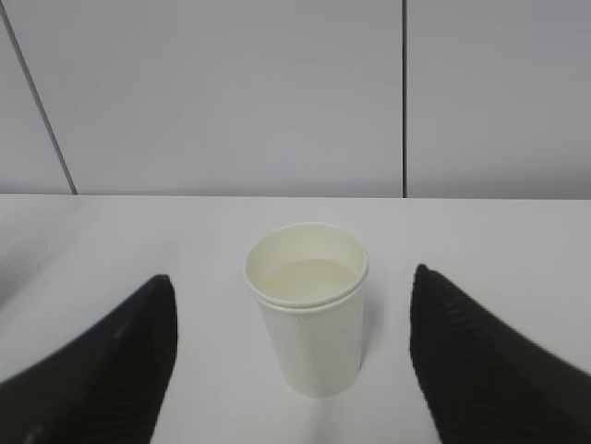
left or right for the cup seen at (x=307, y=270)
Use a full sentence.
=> With respect to the fingers, the cup is located on the right.
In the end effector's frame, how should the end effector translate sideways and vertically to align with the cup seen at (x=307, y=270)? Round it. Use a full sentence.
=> To center the cup seen at (x=307, y=270) on the tool axis, the gripper moves 0.01 metres to the right and 0.09 metres down.
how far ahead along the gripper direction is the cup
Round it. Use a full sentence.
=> Depth-wise, along the approach, the cup lies in front of the fingers by 0.15 metres.
